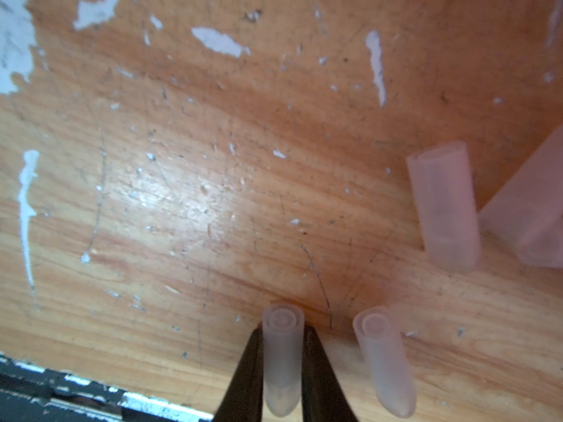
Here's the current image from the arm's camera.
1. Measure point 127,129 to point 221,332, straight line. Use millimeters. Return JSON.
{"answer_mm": 78}
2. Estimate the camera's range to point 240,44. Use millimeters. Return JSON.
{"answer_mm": 68}
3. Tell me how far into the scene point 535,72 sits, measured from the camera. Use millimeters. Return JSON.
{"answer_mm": 68}
